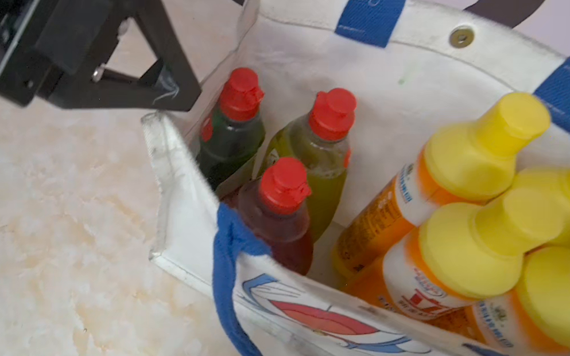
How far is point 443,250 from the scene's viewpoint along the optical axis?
0.843 ft

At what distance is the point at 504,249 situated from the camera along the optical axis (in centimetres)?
23.9

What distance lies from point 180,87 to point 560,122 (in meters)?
0.260

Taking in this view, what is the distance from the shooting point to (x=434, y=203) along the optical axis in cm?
30.8

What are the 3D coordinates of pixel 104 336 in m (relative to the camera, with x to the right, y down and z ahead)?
(-0.179, 0.148, 0.346)

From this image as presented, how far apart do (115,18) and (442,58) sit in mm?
256

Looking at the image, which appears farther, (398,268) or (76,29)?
(398,268)

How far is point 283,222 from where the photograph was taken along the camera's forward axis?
26.4 cm

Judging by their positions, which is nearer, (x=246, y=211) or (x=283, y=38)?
(x=246, y=211)

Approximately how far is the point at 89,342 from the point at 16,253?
12.5 centimetres

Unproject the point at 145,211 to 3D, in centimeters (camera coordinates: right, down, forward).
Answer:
(-16.2, 3.6, 42.2)

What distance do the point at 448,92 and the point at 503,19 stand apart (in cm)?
24.3

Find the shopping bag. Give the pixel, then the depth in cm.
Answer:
(426,66), 33.9 cm

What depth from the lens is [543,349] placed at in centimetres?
26.6

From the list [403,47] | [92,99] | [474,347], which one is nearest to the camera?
[92,99]

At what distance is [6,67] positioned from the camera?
11.4cm

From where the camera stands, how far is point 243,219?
276mm

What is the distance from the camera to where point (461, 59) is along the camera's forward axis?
0.328m
